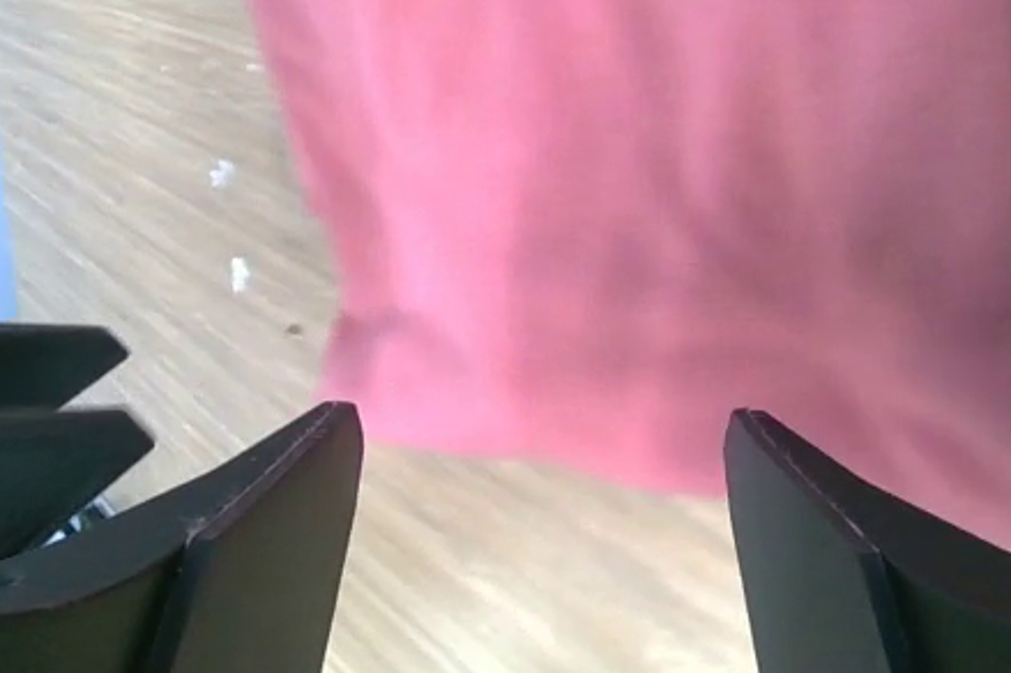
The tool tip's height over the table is 73 mm.
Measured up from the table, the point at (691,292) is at 21 mm.
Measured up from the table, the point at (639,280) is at 23 mm.
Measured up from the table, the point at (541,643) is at 0 mm.
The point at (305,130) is 23 mm above the table.
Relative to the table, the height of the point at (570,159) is 23 mm.
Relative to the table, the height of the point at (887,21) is 17 mm.
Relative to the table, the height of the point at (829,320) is 17 mm.
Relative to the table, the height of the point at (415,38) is 28 mm.
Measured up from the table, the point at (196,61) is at 0 mm.
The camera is 169 mm above the table.
